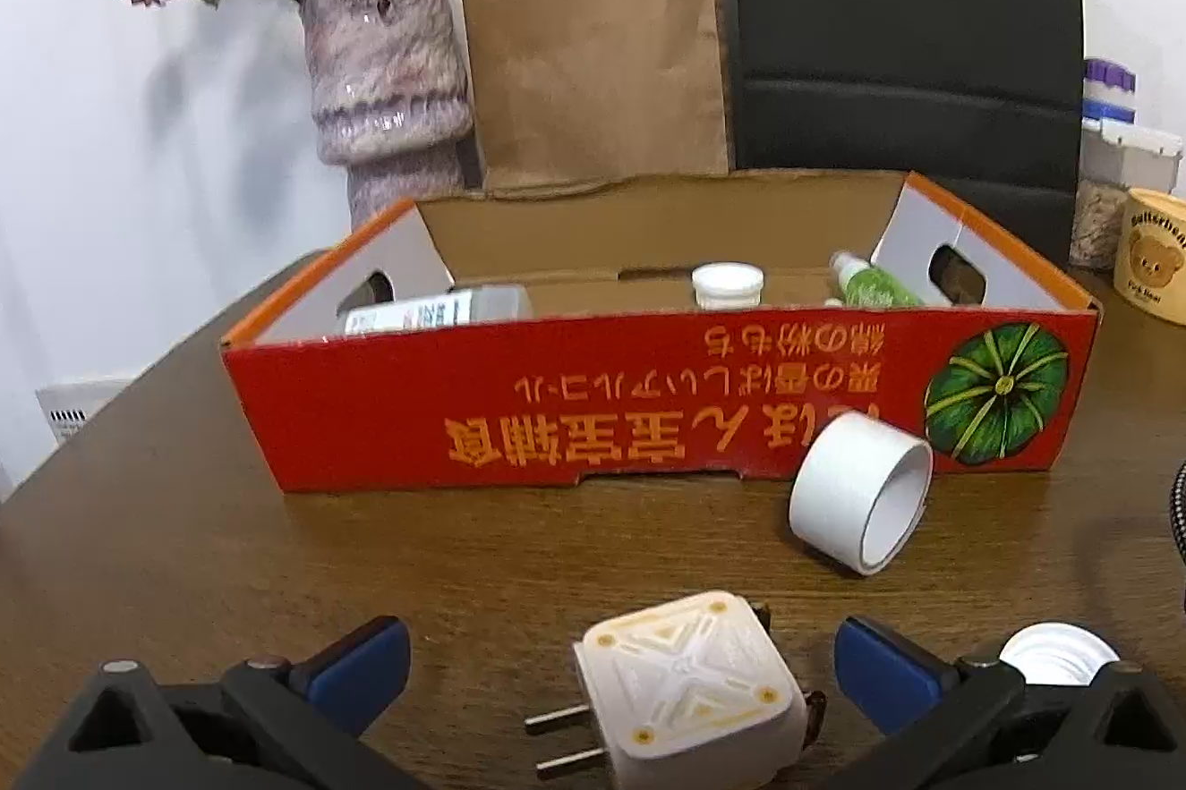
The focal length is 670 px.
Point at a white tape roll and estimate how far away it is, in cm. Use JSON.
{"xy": [858, 490], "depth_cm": 17.4}
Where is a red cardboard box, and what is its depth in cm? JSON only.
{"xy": [627, 414], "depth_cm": 22.1}
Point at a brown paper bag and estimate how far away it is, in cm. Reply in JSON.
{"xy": [595, 48], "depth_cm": 42.9}
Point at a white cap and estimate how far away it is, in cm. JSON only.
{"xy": [1055, 652], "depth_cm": 14.1}
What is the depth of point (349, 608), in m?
0.20
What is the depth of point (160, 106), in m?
0.55
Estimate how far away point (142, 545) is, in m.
0.23
